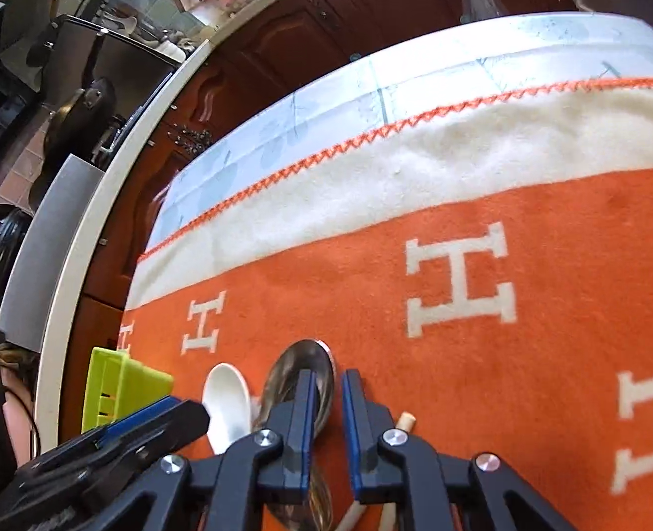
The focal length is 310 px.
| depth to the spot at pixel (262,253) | 19.5 cm. |
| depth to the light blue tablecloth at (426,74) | 19.0 cm. |
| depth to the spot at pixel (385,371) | 11.8 cm. |
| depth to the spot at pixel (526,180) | 11.4 cm. |
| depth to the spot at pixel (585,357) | 7.5 cm. |
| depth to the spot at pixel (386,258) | 14.1 cm. |
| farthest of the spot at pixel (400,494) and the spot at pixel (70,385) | The spot at pixel (70,385). |
